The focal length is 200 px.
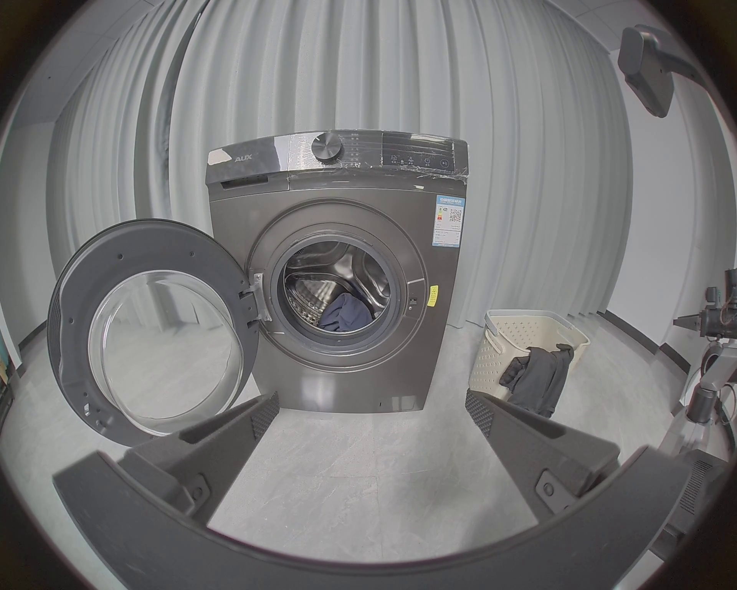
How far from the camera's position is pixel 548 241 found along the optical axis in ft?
3.245

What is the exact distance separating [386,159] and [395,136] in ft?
0.191

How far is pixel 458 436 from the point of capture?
564 millimetres

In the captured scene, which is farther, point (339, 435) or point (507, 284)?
point (507, 284)

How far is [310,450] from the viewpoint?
20.68 inches

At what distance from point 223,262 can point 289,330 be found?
9.67 inches

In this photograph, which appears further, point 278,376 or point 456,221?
point 278,376

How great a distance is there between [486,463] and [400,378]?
419 mm

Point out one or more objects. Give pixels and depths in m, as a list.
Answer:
- cream laundry basket (531, 326): 0.698 m
- dark garment (538, 377): 0.430 m
- grey washing machine (338, 231): 0.417 m
- blue garment (345, 314): 0.670 m

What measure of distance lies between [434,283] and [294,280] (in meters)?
0.564

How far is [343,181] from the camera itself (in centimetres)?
36.7

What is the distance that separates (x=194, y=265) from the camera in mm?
298

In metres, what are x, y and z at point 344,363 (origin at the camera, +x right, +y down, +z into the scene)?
(-0.069, 0.202, 0.559)

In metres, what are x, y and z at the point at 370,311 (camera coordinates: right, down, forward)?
(0.010, 0.072, 0.808)

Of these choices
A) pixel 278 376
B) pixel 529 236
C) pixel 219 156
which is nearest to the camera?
pixel 219 156

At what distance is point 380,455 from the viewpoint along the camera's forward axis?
0.522 meters

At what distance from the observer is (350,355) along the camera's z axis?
1.790 ft

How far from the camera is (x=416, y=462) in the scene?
1.626 feet
